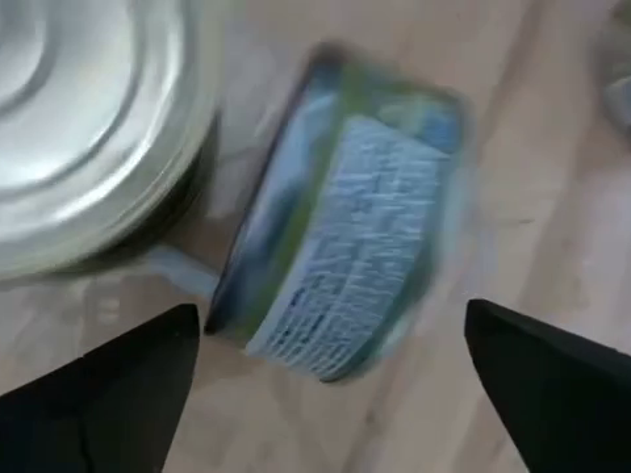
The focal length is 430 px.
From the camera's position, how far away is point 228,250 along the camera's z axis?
16.0cm

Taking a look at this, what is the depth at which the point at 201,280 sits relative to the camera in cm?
15.7

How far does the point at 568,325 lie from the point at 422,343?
0.072 metres

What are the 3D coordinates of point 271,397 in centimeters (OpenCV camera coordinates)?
(-1.7, 6.2, 16.3)

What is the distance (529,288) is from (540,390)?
0.124 metres

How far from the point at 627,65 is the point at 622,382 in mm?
205

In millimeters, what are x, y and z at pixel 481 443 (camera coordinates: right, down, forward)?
(71, 89, 185)

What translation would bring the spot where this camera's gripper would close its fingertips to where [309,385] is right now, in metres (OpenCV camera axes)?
(-0.006, 0.038, 0.057)

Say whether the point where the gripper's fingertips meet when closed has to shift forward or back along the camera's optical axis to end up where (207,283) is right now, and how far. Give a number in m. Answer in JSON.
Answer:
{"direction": "forward", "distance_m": 0.048}

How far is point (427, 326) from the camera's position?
0.180 meters

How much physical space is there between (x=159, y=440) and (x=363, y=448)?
11.2cm

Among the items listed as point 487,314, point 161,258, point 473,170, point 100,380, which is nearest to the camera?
point 100,380

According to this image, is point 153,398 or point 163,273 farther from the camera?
point 163,273

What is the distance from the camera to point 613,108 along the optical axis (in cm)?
20.6

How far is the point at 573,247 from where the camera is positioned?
0.654 ft

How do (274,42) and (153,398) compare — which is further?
(274,42)

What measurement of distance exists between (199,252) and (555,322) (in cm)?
15.9

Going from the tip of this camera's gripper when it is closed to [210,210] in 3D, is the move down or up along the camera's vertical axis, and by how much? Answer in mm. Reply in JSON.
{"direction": "up", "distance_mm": 30}

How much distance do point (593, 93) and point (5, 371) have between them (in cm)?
27.0

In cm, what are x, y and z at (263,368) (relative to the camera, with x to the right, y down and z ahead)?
(-2.0, 5.1, 16.2)

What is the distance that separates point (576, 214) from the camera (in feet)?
0.657

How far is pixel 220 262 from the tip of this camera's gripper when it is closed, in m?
0.065

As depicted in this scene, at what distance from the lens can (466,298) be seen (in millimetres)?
185

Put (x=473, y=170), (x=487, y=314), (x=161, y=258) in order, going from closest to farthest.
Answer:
(x=487, y=314) → (x=161, y=258) → (x=473, y=170)

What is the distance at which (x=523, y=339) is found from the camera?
85 mm

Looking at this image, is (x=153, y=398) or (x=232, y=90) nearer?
(x=153, y=398)

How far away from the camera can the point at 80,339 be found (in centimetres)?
14.7
